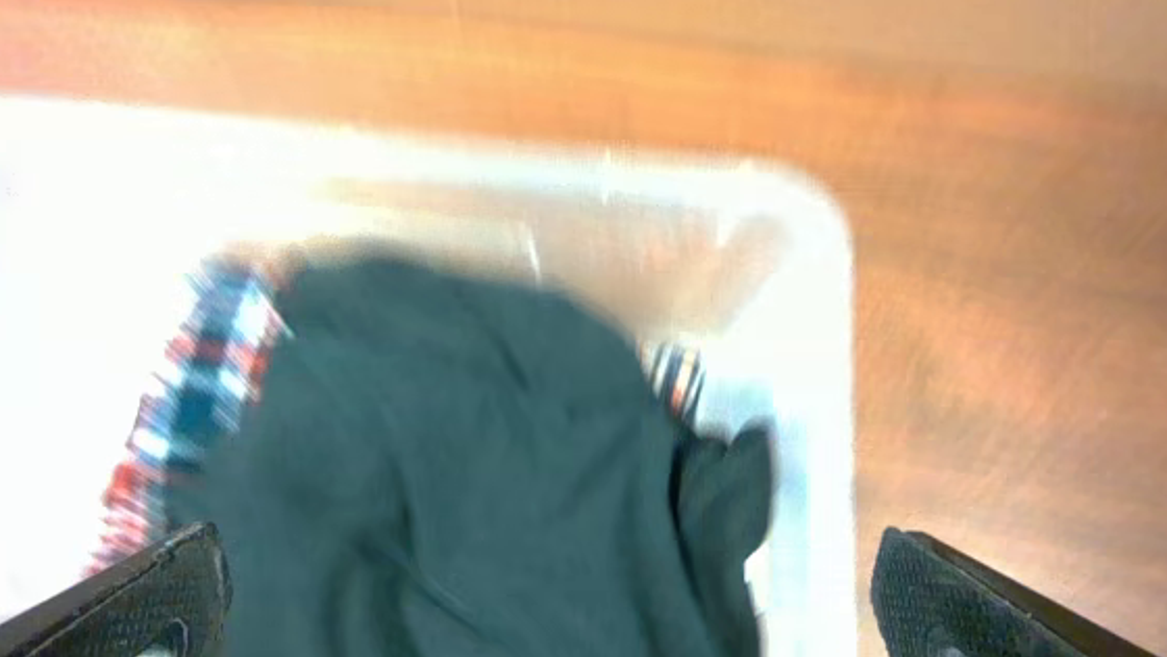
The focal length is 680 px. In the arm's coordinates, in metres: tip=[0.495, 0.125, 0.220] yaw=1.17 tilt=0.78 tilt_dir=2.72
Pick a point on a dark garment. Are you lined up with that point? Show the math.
Dark garment: at (492, 532)
Going straight down, the gripper lands at: (560, 560)
Gap right in the picture ~ -0.023 m
Gap up in the picture ~ 0.009 m
Picture right, in the arm's axes = (cos(yaw), sin(yaw)) = (cos(1.17), sin(1.17)) = (0.390, 0.921)
Picture up, in the arm's axes = (-sin(yaw), cos(yaw)) = (-0.921, 0.390)
Move = gap right * picture right + gap up * picture up = -0.023 * (0.390, 0.921) + 0.009 * (-0.921, 0.390) = (-0.017, -0.018) m
Target = tip + move = (0.495, 0.125) + (-0.017, -0.018) = (0.478, 0.107) m
Length of the move = sqrt((-0.017)**2 + (-0.018)**2) = 0.025 m
Lined up (within 0.02 m)? 0.025 >= 0.02, so no
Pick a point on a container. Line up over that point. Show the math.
Container: at (103, 190)
Going straight down, the gripper lands at: (560, 560)
Gap right in the picture ~ -0.177 m
Gap up in the picture ~ 0.133 m
Picture right, in the arm's axes = (cos(yaw), sin(yaw)) = (cos(1.17), sin(1.17)) = (0.390, 0.921)
Picture up, in the arm's axes = (-sin(yaw), cos(yaw)) = (-0.921, 0.390)
Move = gap right * picture right + gap up * picture up = -0.177 * (0.390, 0.921) + 0.133 * (-0.921, 0.390) = (-0.192, -0.111) m
Target = tip + move = (0.495, 0.125) + (-0.192, -0.111) = (0.303, 0.014) m
Length of the move = sqrt((-0.192)**2 + (-0.111)**2) = 0.222 m
Already lined up (within 0.02 m)? 0.222 >= 0.02, so no
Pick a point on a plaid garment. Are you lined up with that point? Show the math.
Plaid garment: at (209, 374)
Going straight down, the gripper lands at: (560, 560)
Gap right in the picture ~ -0.141 m
Gap up in the picture ~ 0.068 m
Picture right, in the arm's axes = (cos(yaw), sin(yaw)) = (cos(1.17), sin(1.17)) = (0.390, 0.921)
Picture up, in the arm's axes = (-sin(yaw), cos(yaw)) = (-0.921, 0.390)
Move = gap right * picture right + gap up * picture up = -0.141 * (0.390, 0.921) + 0.068 * (-0.921, 0.390) = (-0.118, -0.103) m
Target = tip + move = (0.495, 0.125) + (-0.118, -0.103) = (0.377, 0.022) m
Length of the move = sqrt((-0.118)**2 + (-0.103)**2) = 0.157 m
Lined up (within 0.02 m)? 0.157 >= 0.02, so no
